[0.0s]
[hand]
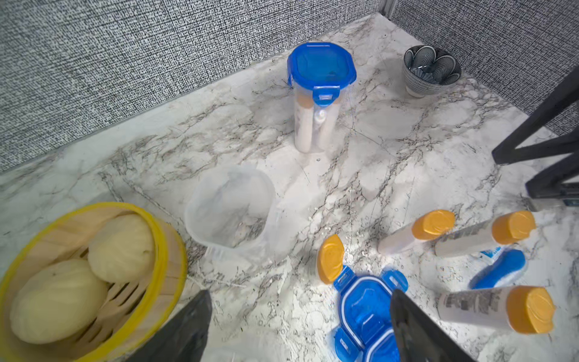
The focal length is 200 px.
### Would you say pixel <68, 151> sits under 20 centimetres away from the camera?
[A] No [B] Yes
A

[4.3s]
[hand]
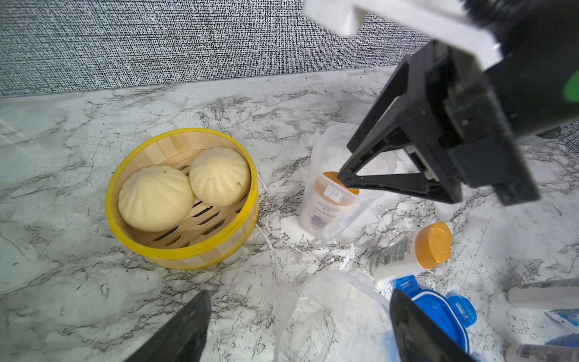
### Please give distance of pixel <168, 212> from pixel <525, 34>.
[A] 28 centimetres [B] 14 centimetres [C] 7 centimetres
A

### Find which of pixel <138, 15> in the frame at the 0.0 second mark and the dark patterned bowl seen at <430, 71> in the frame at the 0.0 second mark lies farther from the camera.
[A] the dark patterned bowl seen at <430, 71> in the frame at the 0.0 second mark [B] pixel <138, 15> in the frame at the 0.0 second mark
A

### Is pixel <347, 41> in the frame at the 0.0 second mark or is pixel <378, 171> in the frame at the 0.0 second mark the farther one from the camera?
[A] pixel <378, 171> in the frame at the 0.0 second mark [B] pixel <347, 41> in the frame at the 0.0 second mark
B

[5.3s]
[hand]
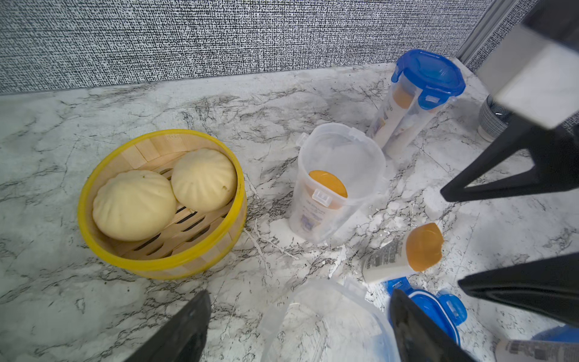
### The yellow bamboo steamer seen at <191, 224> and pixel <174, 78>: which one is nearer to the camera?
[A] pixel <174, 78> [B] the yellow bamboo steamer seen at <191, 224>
B

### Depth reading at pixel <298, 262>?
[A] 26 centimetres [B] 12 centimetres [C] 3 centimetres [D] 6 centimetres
A

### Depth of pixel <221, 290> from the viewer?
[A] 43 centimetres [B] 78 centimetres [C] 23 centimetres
C

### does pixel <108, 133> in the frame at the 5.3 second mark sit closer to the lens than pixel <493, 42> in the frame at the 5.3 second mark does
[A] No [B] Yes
B

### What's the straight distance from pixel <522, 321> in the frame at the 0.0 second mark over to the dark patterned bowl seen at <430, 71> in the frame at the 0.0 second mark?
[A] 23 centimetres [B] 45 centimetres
B

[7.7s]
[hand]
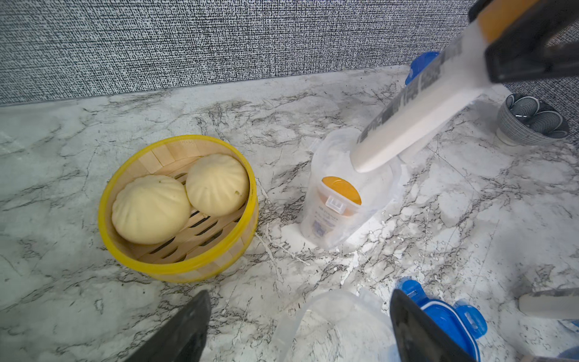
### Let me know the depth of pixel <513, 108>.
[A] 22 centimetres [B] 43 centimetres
B

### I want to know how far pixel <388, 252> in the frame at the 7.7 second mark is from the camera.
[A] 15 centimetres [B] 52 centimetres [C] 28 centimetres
C

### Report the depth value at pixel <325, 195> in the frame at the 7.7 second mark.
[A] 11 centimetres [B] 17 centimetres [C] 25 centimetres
B

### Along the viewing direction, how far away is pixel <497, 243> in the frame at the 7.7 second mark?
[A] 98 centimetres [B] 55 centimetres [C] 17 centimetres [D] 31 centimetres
D

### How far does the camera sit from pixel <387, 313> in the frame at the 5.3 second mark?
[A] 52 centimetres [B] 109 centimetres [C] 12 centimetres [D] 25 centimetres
D

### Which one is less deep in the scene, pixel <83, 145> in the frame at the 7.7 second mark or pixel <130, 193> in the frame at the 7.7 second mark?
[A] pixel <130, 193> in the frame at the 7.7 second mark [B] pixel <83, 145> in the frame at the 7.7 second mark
A

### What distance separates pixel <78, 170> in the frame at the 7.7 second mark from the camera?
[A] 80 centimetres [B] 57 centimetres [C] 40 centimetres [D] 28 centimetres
D

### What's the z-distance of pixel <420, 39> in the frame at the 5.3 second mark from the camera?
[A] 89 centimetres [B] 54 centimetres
B

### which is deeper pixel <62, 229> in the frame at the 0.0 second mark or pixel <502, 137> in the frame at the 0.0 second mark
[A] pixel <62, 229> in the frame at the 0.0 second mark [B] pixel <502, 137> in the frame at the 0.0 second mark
B

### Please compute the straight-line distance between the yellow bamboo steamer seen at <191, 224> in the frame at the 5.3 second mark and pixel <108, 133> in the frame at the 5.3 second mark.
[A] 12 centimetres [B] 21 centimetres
B

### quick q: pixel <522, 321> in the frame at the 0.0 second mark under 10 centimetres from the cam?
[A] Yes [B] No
B

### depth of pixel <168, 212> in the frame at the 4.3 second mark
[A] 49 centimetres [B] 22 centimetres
B

